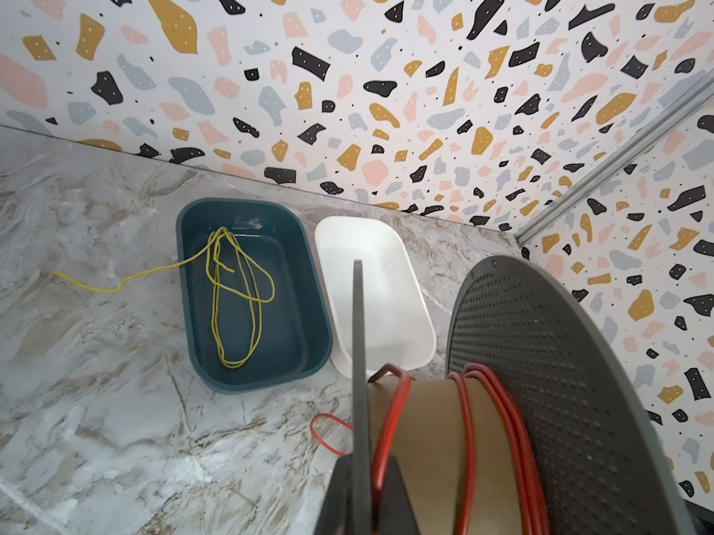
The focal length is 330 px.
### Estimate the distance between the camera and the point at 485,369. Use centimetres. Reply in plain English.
The distance between the camera and the point at 485,369 comes out to 15.1 centimetres.

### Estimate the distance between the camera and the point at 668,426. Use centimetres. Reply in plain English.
The camera is separated from the point at 668,426 by 61.2 centimetres.

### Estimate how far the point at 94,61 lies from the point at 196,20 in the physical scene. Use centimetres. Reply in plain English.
Measured point to point, the point at 196,20 and the point at 94,61 are 13.5 centimetres apart.

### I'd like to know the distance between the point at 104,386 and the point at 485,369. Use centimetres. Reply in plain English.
Going straight from the point at 104,386 to the point at 485,369 covers 39.4 centimetres.

